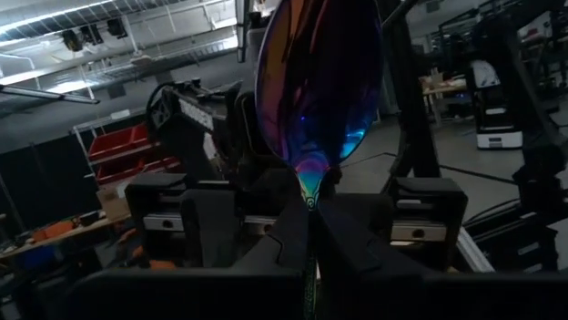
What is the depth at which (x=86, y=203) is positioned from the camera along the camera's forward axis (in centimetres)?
377.8

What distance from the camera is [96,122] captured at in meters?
3.995

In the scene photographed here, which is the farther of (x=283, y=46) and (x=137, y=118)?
(x=137, y=118)

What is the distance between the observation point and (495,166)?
125.65 inches

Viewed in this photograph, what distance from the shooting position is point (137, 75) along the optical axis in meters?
4.733

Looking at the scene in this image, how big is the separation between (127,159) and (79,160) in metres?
0.672

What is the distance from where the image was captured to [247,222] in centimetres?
16.8

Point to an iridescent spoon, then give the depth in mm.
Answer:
(314, 84), 100 mm

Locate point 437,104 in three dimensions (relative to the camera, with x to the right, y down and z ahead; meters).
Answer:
(2.589, -0.936, 4.920)

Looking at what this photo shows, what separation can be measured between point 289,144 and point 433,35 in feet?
16.841

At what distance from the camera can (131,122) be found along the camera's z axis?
13.489ft

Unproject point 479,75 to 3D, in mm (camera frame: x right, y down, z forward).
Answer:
(2369, -1027, 3518)

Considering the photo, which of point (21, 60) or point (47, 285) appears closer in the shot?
point (47, 285)

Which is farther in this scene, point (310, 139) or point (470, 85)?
point (470, 85)

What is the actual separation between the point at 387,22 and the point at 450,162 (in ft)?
12.485

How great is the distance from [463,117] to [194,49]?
4477 millimetres

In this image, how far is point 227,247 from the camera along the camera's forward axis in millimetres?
153

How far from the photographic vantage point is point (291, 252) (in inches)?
2.58
